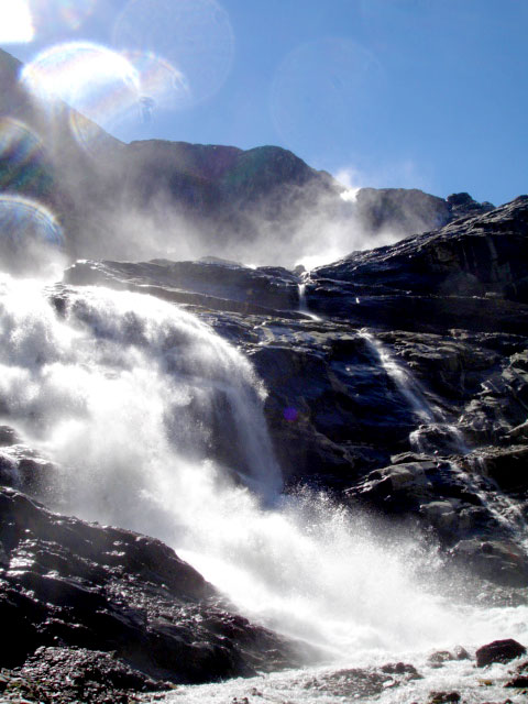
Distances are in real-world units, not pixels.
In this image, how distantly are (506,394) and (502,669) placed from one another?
18169mm

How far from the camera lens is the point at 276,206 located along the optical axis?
7600 cm

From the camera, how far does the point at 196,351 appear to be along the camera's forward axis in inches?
957

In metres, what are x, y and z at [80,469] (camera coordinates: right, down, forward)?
(-5.31, 3.40, 16.42)

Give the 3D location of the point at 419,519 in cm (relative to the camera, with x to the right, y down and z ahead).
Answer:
(468, 504, 1703)

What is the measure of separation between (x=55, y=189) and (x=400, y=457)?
5245 cm

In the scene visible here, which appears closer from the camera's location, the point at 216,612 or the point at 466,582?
the point at 216,612

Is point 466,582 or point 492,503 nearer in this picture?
point 466,582

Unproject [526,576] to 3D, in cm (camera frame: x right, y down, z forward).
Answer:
(674, 578, 1455)

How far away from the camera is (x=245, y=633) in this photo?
10281 mm

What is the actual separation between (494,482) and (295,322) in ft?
45.8

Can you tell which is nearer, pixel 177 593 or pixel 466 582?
pixel 177 593

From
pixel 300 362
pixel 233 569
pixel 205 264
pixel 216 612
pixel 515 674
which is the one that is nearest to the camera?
pixel 515 674

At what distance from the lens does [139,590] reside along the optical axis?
33.2 ft

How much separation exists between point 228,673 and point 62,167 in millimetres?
63015

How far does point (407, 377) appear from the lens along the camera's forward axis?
2647 centimetres

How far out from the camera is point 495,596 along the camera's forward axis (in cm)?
1396

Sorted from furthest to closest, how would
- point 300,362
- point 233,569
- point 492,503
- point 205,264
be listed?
point 205,264
point 300,362
point 492,503
point 233,569

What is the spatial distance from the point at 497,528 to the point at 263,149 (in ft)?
228

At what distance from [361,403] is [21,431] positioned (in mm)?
13321

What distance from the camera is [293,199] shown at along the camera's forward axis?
76.1 meters

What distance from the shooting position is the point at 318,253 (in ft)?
241

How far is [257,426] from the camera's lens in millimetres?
21766
